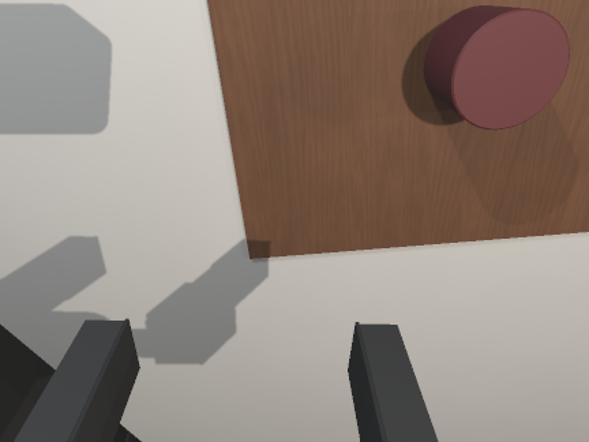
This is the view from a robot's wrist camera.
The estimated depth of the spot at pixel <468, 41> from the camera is six inches.
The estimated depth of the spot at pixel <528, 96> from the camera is seven inches.
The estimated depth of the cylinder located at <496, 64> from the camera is seven inches.
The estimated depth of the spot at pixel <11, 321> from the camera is eleven inches.
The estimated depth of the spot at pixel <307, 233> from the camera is ten inches.
